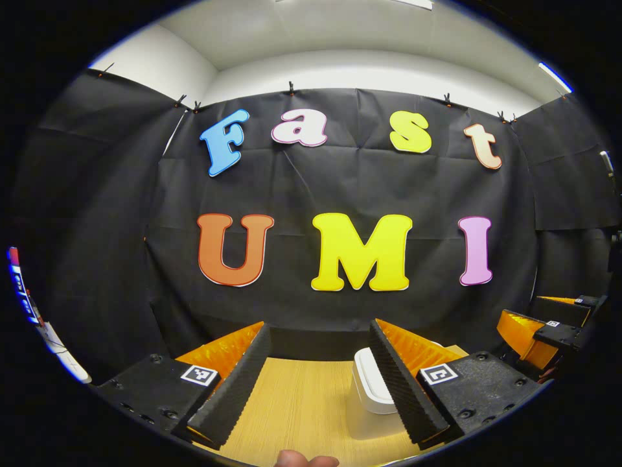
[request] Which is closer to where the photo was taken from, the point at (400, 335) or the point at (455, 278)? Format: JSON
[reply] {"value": "point at (400, 335)"}
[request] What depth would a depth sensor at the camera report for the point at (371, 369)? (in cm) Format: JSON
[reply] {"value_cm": 29.2}
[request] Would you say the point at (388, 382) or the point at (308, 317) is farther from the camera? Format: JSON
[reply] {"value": "point at (308, 317)"}
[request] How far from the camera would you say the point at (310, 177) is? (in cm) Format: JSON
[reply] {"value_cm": 73.4}
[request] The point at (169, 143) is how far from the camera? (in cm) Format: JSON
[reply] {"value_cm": 72.7}
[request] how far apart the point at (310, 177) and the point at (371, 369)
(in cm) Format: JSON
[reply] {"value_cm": 69.4}
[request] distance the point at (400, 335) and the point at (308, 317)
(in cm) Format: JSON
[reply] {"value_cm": 62.1}
